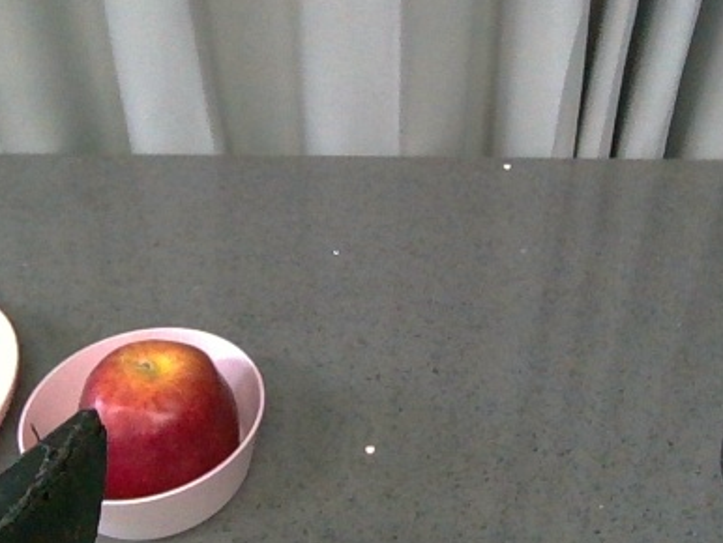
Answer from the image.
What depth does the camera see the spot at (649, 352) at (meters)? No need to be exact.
0.48 metres.
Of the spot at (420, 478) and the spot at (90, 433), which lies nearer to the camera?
The spot at (90, 433).
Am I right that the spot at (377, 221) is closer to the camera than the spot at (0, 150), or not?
Yes.
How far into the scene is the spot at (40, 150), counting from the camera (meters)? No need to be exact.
0.75 metres.
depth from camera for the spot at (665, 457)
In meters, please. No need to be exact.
0.40 metres.
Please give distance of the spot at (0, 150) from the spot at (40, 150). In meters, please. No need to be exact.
0.04 metres.
